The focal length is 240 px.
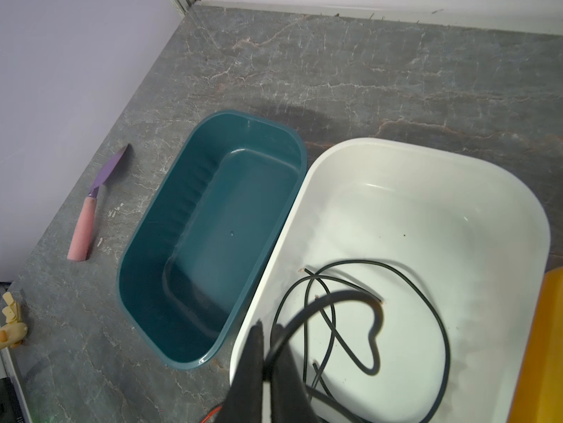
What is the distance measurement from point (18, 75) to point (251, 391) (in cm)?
59.9

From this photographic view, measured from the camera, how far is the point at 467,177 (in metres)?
0.19

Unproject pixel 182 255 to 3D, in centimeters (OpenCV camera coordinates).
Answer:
(-13.6, 5.5, 31.6)

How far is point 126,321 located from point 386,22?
523 millimetres

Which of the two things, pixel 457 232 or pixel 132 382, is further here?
pixel 132 382

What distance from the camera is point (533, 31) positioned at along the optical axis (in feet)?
0.86

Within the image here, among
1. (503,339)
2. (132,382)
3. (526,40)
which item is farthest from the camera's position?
(132,382)

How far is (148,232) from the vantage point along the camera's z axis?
283 millimetres

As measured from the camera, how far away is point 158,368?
0.944ft

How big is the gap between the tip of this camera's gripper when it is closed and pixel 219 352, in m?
0.21

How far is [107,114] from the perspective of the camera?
0.49 meters

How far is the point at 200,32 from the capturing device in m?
0.46

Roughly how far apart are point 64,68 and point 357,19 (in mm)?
523

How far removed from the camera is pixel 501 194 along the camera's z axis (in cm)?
18.1

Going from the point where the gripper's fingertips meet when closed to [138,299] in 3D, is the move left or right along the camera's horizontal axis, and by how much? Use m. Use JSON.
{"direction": "left", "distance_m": 0.158}

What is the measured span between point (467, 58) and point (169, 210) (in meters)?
0.39

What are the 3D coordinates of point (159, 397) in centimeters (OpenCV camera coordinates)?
(-14.6, 20.6, 27.8)

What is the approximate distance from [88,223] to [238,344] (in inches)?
13.89

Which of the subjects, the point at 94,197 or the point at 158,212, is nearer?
the point at 158,212

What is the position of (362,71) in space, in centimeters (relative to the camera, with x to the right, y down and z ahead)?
(10.4, -17.1, 31.0)

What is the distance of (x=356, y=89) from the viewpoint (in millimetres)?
305

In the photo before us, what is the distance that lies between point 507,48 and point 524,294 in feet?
0.82

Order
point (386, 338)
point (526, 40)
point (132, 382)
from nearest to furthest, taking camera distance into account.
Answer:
point (386, 338) → point (526, 40) → point (132, 382)

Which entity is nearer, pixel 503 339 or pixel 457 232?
pixel 503 339

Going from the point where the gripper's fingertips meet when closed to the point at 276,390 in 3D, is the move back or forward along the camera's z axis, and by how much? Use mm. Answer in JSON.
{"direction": "back", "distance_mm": 35}

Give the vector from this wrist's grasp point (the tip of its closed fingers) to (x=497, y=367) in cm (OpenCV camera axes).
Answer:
(13.7, 4.0, 5.9)

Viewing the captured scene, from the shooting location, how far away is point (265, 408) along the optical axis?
0.07 m
